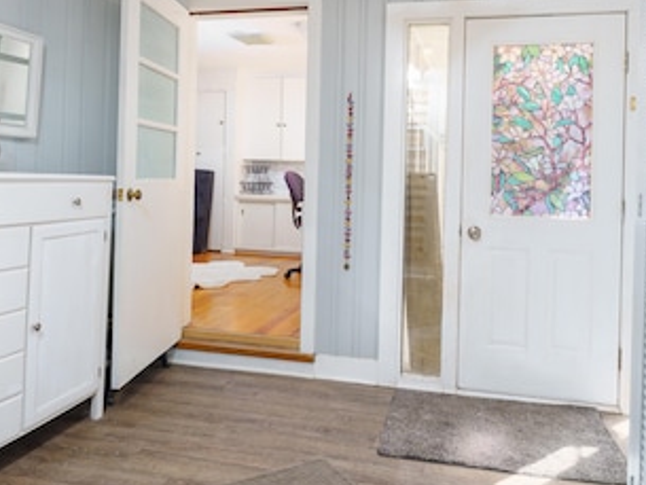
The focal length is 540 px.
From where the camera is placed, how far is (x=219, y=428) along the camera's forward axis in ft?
8.54

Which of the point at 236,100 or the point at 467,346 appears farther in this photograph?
the point at 236,100

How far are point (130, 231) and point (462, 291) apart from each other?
1.74 metres

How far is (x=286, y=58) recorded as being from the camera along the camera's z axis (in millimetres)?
5864

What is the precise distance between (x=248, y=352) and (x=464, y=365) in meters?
1.23

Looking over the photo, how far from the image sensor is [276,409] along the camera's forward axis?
281 centimetres

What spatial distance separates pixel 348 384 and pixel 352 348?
0.63 ft

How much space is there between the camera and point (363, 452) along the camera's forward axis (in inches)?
94.7

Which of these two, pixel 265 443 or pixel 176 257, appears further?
pixel 176 257

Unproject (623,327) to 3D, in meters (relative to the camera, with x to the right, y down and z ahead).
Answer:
(1.54, 0.42, 2.74)

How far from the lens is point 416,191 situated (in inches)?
118

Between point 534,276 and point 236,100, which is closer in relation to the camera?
point 534,276

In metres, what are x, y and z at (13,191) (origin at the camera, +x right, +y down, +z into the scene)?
(-1.11, -0.20, 2.03)

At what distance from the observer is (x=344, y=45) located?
2953mm

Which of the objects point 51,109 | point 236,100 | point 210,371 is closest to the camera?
point 51,109

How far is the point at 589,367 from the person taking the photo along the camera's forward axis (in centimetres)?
281

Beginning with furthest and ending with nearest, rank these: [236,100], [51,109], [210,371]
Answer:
[236,100] > [210,371] > [51,109]

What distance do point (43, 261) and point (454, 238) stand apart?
1.94 metres

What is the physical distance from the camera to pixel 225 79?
650 centimetres

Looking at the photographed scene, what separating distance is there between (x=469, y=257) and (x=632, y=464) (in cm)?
137

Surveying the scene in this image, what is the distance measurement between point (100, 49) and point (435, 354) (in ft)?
8.47

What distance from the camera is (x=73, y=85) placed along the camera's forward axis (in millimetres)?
2933

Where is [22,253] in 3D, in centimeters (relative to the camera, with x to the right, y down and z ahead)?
(-111, 2, 210)
